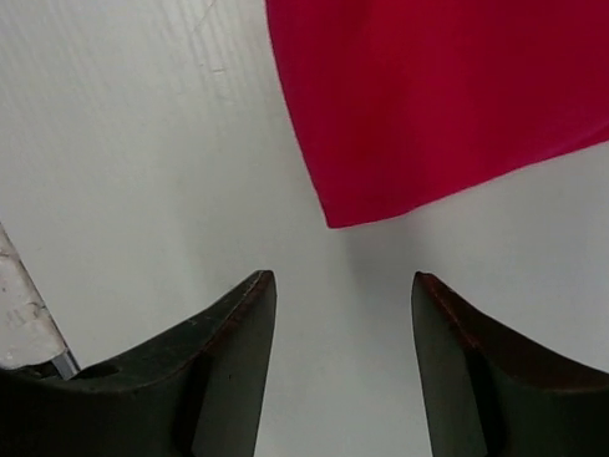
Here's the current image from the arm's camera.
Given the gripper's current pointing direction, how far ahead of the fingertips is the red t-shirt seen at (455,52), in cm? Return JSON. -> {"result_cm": 9.1}
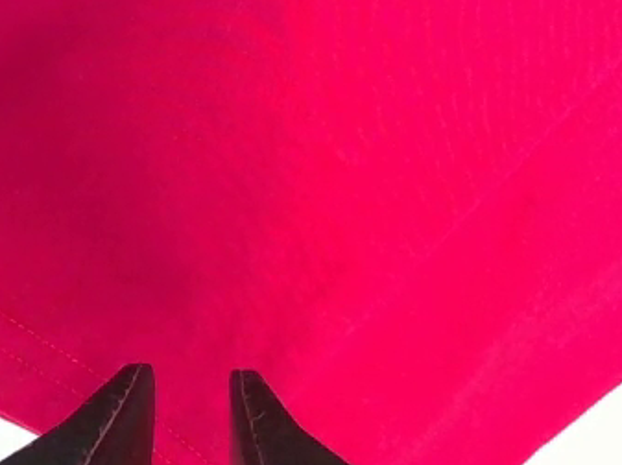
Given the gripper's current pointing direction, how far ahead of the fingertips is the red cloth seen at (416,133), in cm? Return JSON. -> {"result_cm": 5.4}
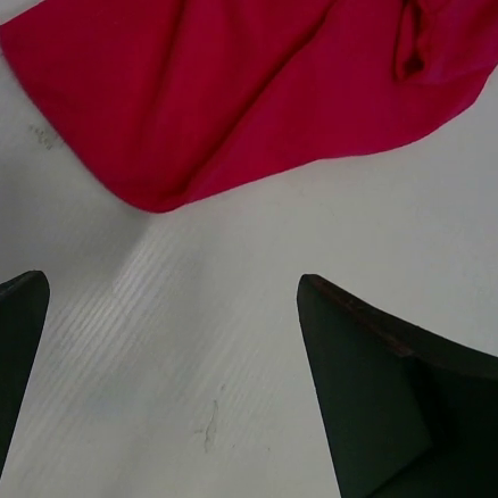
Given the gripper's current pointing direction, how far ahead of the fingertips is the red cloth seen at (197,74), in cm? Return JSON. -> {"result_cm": 9.6}
